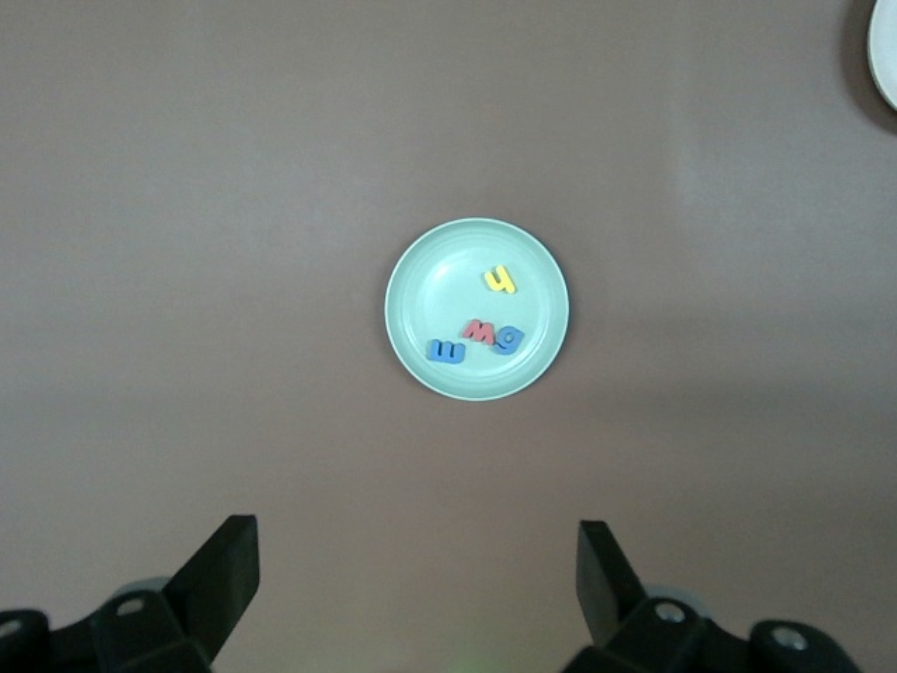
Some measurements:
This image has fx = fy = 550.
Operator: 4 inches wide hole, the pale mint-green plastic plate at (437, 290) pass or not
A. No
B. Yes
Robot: A
